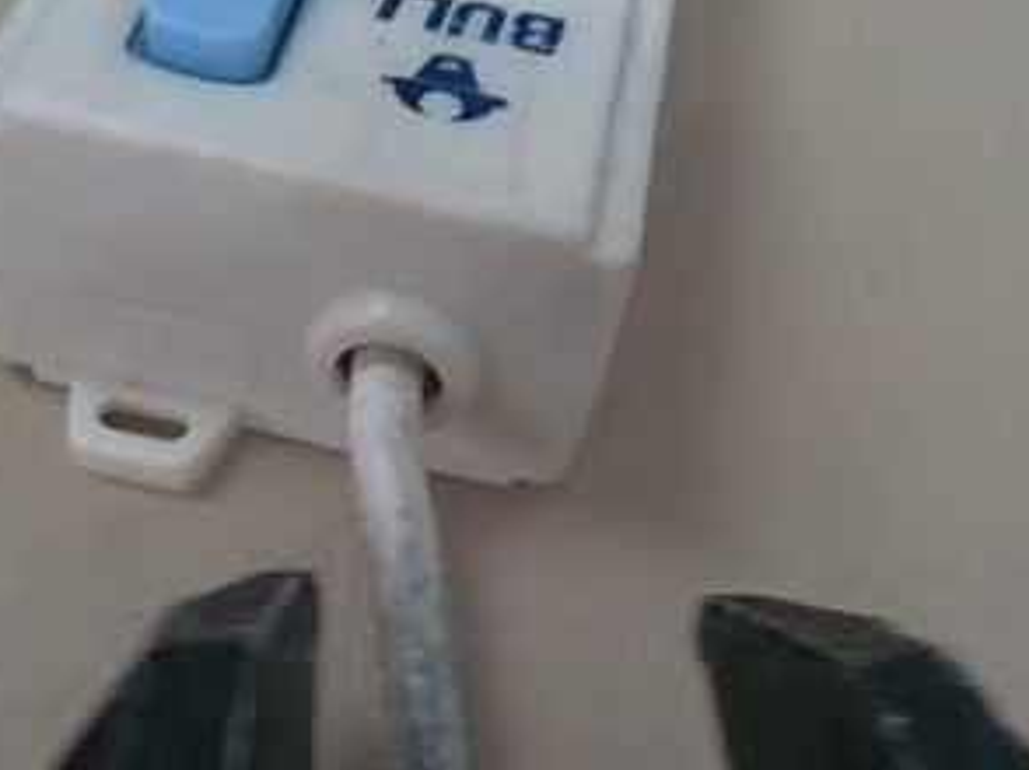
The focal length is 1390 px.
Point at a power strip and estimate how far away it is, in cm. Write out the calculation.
Pixel: (309, 106)
Edges: (11, 11), (656, 100)
Span in the image = sqrt((656 - 11)**2 + (100 - 11)**2) = 651 px
Real span ~ 5.8 cm
Distance from the camera = focal length * real span / span in the image = 1390 * 5.8 / 651 = 12.4 cm
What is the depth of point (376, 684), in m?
0.127
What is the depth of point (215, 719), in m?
0.075
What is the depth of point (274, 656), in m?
0.084
